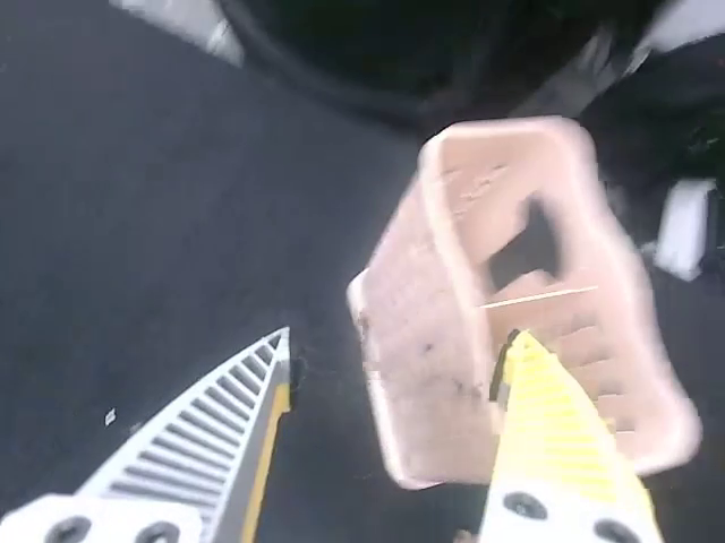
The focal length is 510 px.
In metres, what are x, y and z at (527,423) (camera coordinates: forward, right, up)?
(0.097, 0.033, -0.030)

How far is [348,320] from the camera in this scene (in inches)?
13.88

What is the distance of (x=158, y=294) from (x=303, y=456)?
13.8 cm

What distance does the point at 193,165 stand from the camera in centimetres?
38.3

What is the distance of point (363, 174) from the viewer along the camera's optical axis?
40.5 centimetres

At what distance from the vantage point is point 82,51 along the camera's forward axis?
406mm

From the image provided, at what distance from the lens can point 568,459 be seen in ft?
0.285

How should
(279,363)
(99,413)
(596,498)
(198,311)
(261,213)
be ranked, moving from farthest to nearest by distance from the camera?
(261,213), (198,311), (99,413), (279,363), (596,498)

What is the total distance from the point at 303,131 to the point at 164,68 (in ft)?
0.405

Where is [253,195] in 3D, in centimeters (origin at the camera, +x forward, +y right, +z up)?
(38.3, -7.1, 5.2)

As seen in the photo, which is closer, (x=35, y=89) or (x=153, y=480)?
(x=153, y=480)

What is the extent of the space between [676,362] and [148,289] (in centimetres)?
38.0

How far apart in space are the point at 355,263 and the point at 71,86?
9.95 inches

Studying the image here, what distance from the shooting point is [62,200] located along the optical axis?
35.4 centimetres

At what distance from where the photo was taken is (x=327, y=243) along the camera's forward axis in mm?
373

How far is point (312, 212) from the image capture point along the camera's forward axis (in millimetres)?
384

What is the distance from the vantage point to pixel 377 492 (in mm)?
310

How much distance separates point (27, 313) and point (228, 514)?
30.3cm

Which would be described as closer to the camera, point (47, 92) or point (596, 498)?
point (596, 498)

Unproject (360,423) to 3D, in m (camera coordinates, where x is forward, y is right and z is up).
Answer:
(0.324, 0.007, -0.100)

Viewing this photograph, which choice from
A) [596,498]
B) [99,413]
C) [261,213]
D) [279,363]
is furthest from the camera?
[261,213]

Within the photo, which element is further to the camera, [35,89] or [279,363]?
[35,89]

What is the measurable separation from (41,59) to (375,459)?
384 millimetres
